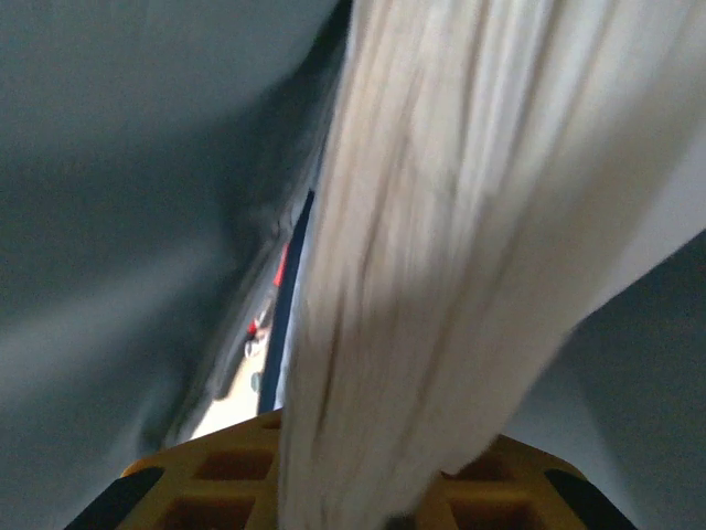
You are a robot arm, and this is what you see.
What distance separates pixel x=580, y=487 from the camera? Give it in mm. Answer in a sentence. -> Pixel x=580, y=487 lies at roughly 59 mm from the camera.
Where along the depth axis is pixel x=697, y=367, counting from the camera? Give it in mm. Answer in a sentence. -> In camera coordinates, pixel x=697, y=367 has a depth of 138 mm.
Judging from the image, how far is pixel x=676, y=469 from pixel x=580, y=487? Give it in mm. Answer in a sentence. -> Measured point to point, pixel x=676, y=469 and pixel x=580, y=487 are 117 mm apart.
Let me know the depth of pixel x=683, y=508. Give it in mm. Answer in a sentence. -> Pixel x=683, y=508 is at a depth of 138 mm.
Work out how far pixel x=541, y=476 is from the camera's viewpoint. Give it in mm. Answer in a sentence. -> The camera depth at pixel x=541, y=476 is 62 mm.
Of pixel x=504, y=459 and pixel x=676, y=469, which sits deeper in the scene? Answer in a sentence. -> When pixel x=504, y=459 and pixel x=676, y=469 are compared by camera distance, the farther is pixel x=676, y=469.
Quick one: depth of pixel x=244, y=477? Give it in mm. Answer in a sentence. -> The distance from the camera to pixel x=244, y=477 comes out to 72 mm.
